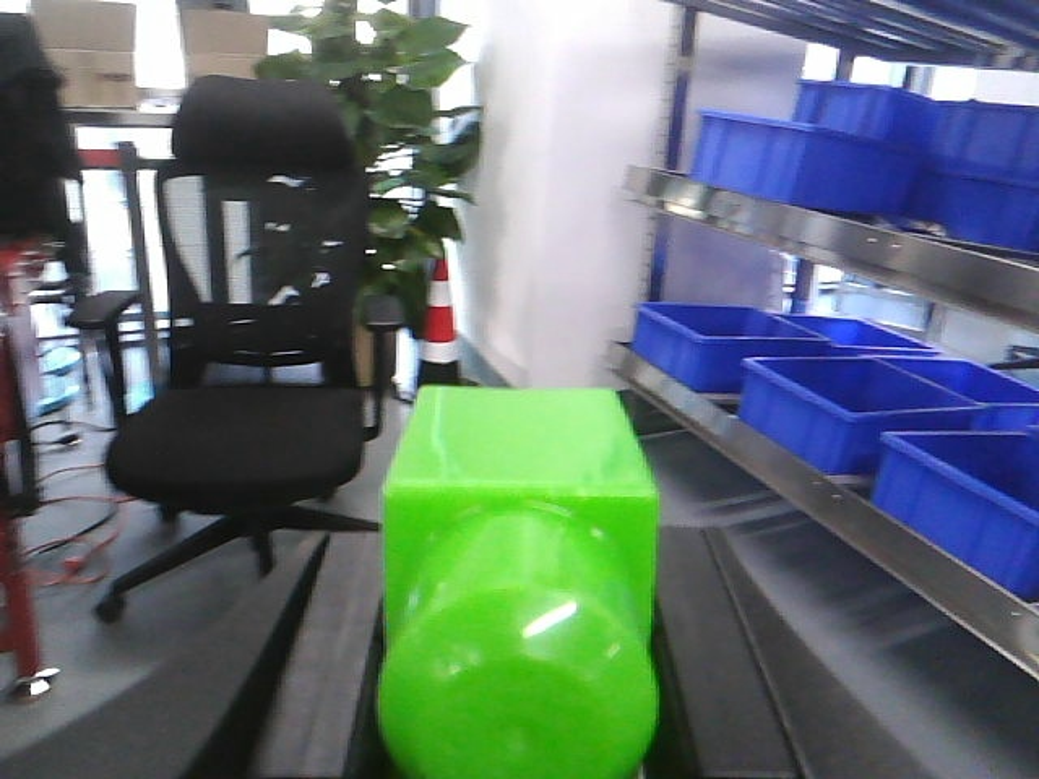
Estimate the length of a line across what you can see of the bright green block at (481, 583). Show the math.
Real size ~ 2.9 cm
Endpoints: (384, 582), (654, 585)
Size in pixels = sqrt((654 - 384)**2 + (585 - 582)**2) = 270 px
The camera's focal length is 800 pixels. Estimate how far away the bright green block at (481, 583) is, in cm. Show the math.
Distance from the camera = focal length * real size / size in pixels = 800 * 2.9 / 270 = 8.6 cm
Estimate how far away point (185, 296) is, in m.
1.798
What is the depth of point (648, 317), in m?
2.197
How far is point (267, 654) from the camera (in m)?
0.083
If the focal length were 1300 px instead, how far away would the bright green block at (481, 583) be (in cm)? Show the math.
Distance from the camera = focal length * real size / size in pixels = 1300 * 2.9 / 270 = 14.0 cm
